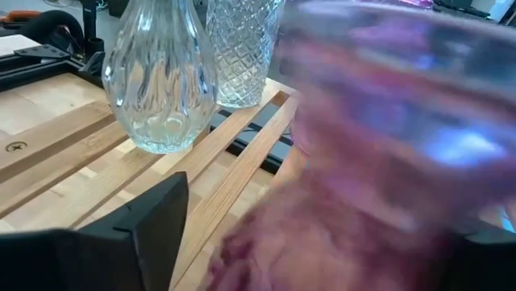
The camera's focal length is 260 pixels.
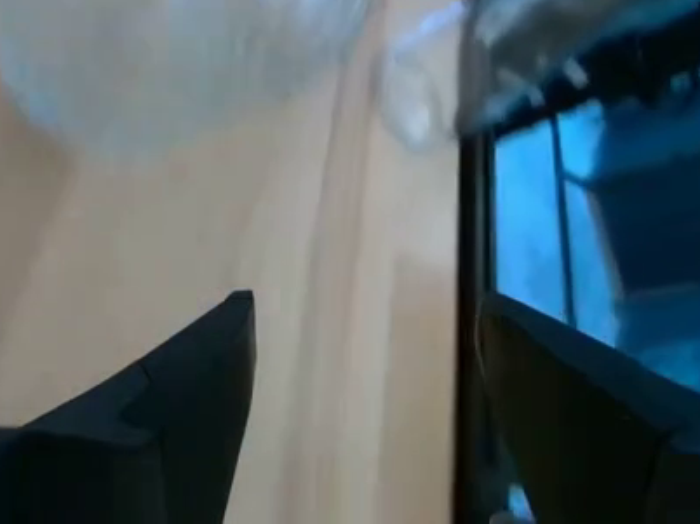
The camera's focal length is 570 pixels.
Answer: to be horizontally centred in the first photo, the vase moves right.
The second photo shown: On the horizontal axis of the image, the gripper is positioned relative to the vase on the right.
